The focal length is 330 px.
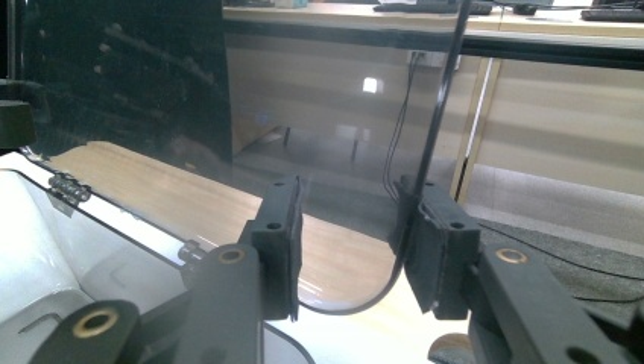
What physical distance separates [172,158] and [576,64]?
815 mm

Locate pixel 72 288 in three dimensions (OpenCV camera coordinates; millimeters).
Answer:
(-176, 76, 231)

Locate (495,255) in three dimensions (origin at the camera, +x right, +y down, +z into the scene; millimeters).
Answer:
(36, 15, 68)

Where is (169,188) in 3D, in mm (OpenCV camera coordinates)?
(-74, 4, 160)

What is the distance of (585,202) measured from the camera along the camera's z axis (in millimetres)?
1404

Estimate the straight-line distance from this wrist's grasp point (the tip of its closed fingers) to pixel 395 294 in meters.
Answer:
0.167

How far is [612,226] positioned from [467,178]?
625 mm

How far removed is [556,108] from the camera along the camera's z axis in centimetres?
103.5

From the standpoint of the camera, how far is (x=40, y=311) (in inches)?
8.55

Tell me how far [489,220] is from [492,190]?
180mm

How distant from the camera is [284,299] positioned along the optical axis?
0.252 feet

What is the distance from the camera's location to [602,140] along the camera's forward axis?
1022 millimetres

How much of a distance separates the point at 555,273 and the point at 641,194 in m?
0.362

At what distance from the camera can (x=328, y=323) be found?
21.0cm

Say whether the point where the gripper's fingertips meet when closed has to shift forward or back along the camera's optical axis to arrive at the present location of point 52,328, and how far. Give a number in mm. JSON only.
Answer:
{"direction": "forward", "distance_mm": 94}

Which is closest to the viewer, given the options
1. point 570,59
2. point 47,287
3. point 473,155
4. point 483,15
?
point 47,287

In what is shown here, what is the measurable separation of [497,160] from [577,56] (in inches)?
22.82

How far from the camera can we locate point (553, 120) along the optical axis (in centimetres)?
105.6

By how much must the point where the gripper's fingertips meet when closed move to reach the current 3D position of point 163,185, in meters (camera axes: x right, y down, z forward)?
(-0.087, -0.004, 0.050)

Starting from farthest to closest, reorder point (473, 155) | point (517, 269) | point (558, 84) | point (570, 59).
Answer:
point (473, 155) > point (558, 84) > point (570, 59) > point (517, 269)

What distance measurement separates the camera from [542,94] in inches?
40.71

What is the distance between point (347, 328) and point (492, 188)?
149.9 centimetres

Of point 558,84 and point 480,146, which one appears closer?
point 558,84

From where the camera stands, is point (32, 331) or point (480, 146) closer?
point (32, 331)

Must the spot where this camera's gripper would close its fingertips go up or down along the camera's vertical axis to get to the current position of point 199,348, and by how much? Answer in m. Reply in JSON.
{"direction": "down", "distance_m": 0.018}

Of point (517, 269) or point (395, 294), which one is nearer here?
point (517, 269)

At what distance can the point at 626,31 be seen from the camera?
2.754 ft
